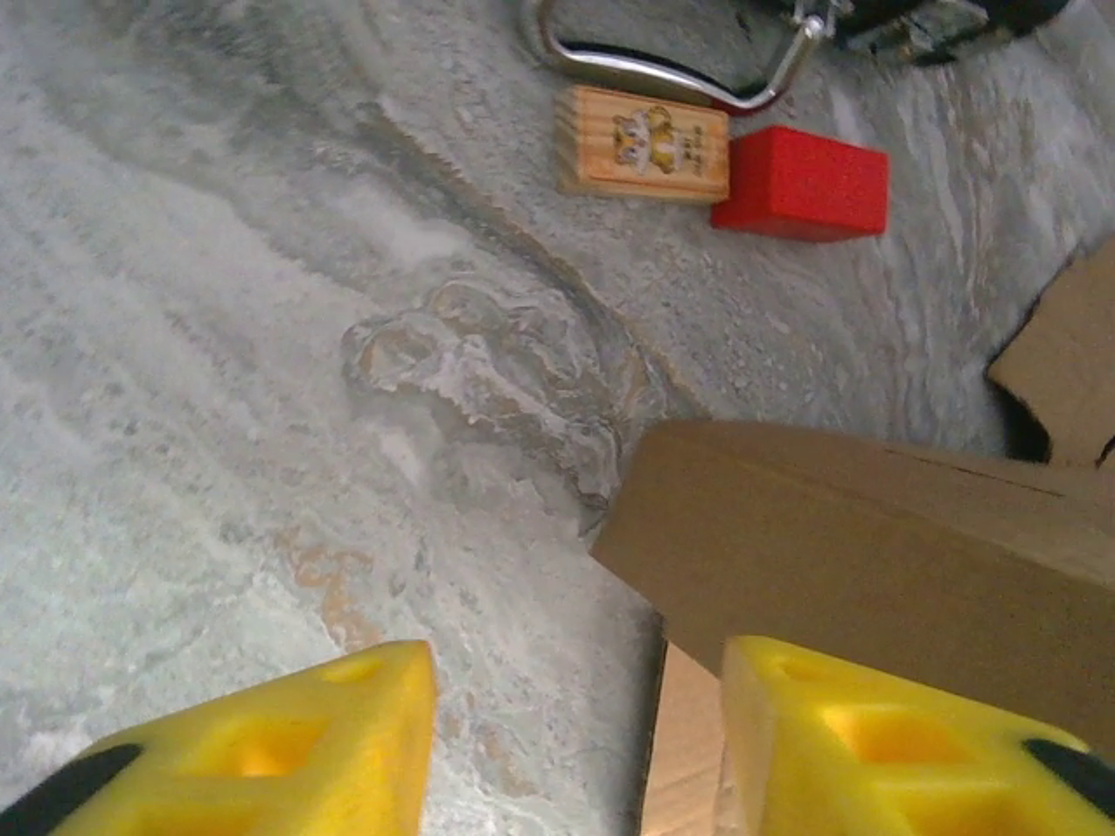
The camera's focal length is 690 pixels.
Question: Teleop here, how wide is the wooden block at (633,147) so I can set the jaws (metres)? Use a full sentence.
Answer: The width across the wooden block at (633,147) works out to 0.030 metres.

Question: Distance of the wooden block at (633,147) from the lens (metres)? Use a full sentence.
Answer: The estimated depth of the wooden block at (633,147) from the camera is 0.212 metres.

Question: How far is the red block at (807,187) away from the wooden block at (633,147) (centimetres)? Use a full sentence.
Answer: As the crow flies, the red block at (807,187) to the wooden block at (633,147) is 6.3 centimetres.

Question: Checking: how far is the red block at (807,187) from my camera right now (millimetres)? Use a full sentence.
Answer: The camera is separated from the red block at (807,187) by 229 millimetres.

